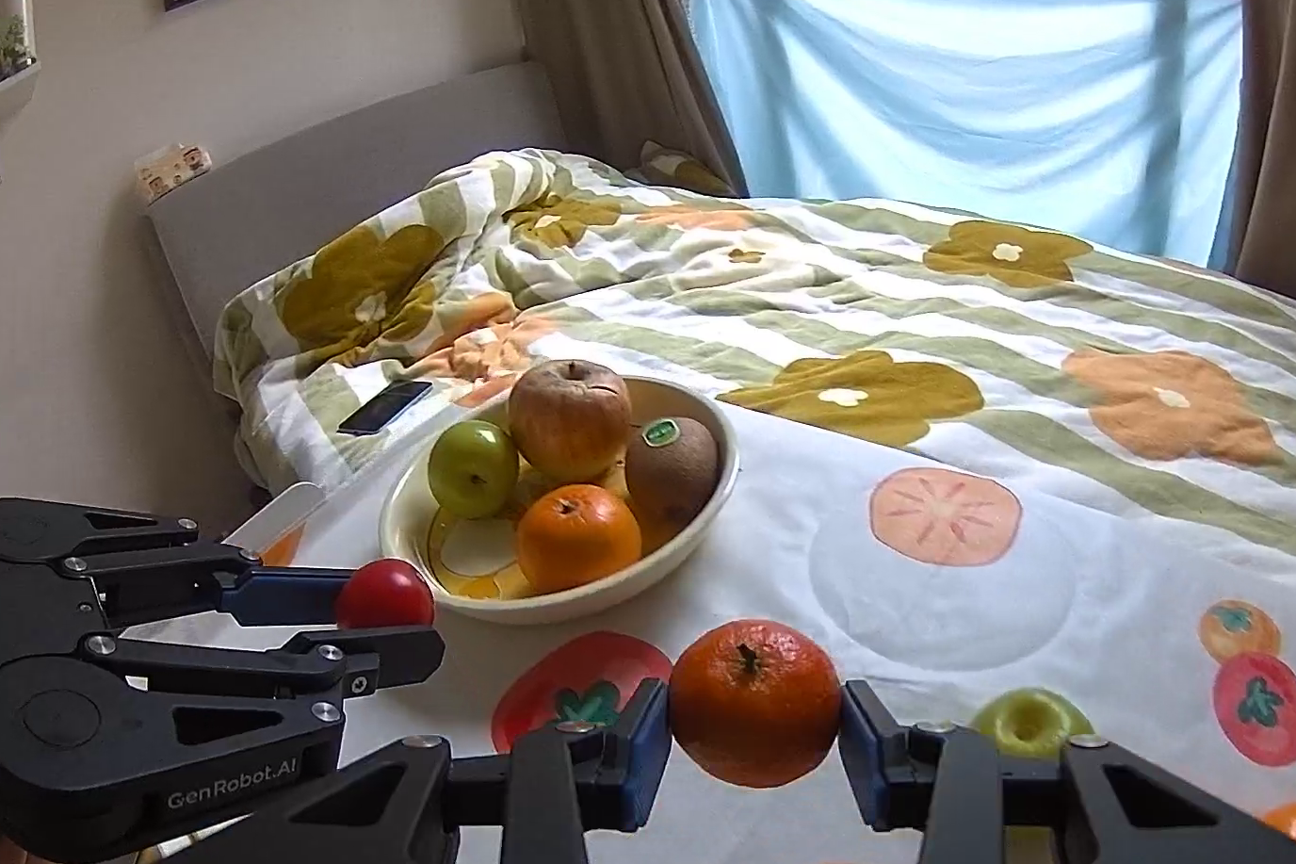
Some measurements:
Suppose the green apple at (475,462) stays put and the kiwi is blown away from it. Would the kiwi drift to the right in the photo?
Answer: Yes.
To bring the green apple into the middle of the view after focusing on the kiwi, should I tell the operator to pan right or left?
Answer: Left.
